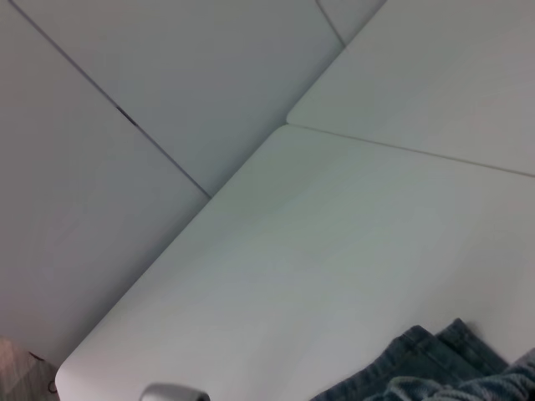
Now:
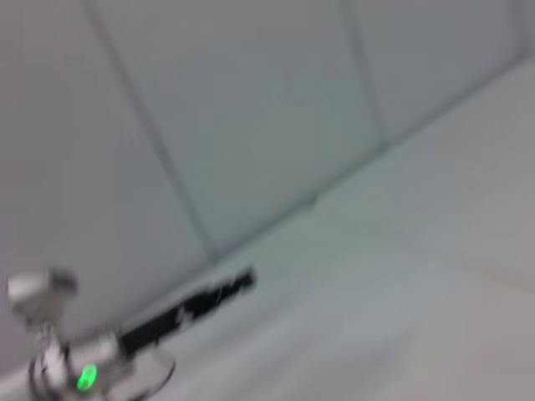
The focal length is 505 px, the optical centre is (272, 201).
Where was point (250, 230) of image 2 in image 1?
[231, 170]
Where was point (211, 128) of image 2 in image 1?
[165, 86]
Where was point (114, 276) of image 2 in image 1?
[120, 248]
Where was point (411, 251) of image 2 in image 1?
[380, 162]
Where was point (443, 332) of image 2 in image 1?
[418, 237]
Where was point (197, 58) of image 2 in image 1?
[130, 21]
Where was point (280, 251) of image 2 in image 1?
[263, 186]
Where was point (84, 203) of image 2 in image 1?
[69, 192]
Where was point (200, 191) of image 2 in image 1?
[173, 149]
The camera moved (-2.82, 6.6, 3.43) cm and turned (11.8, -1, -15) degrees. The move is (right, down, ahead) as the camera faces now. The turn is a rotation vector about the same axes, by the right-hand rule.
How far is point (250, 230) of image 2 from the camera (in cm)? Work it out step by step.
Same point in image 1: (231, 170)
Lens distortion: small
Without the rotation = (231, 170) rotated by (-11.8, 1, 15) degrees = (235, 265)
Shift in y = 265 − 230 = 35 px
Pixels from centre = 265 − 201 = 64 px
Depth = (focal length × move down − pixels from centre × move ahead) ÷ shift = (505 × 6.6 − 64 × 3.43) ÷ 35 = (3333 − 219.52) ÷ 35 = 3113.48 ÷ 35 = 89.0 cm
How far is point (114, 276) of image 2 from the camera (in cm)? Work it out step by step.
Same point in image 1: (120, 248)
Lens distortion: small
Without the rotation = (120, 248) rotated by (-11.8, 1, 15) degrees = (104, 313)
Shift in y = 313 − 276 = 37 px
Pixels from centre = 313 − 201 = 112 px
Depth = (focal length × move down − pixels from centre × move ahead) ÷ shift = (505 × 6.6 − 112 × 3.43) ÷ 37 = (3333 − 384.16) ÷ 37 = 2948.84 ÷ 37 = 79.7 cm
